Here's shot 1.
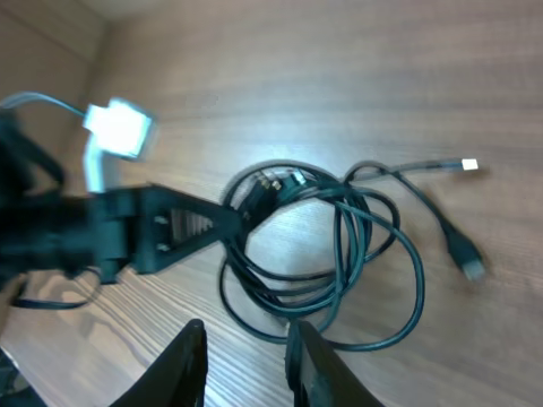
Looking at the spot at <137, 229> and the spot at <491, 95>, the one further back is the spot at <491, 95>.
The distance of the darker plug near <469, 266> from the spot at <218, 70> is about 0.447 m.
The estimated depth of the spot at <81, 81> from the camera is 0.827 m.
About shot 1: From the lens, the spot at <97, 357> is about 0.572 m away.
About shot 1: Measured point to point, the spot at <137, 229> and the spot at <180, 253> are 0.037 m apart.
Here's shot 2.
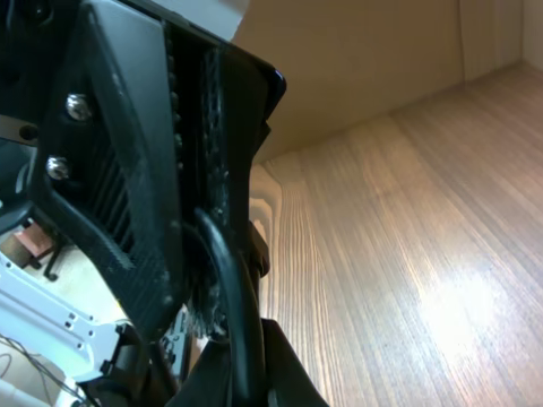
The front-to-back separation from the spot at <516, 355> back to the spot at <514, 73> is 0.353 m.
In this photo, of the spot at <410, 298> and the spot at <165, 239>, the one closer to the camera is the spot at <165, 239>.
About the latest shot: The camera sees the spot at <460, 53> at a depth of 0.764 m.
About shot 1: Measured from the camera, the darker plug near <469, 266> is 0.314 m away.
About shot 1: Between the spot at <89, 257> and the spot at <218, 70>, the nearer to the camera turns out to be the spot at <89, 257>.
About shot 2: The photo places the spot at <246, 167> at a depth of 0.092 m.
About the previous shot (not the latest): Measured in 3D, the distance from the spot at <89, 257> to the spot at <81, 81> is 0.723 m.
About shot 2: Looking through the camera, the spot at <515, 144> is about 0.627 m away.
